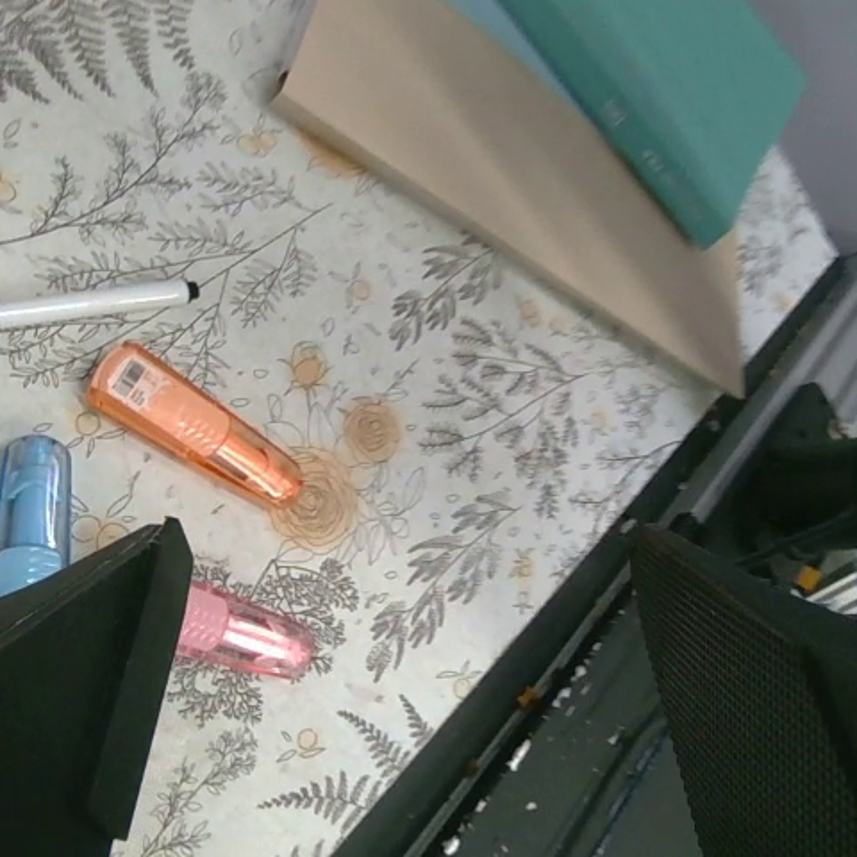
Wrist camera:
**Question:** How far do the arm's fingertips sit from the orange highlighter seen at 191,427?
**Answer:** about 5.8 in

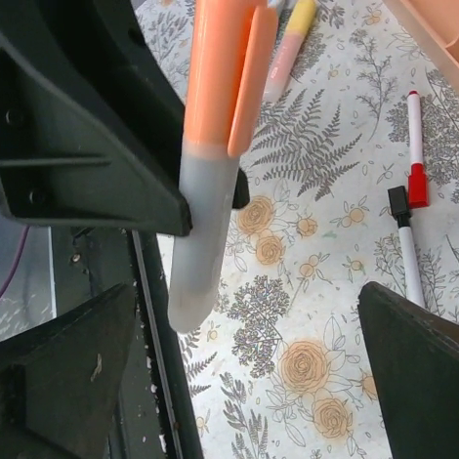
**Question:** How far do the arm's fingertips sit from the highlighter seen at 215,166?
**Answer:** about 1.9 in

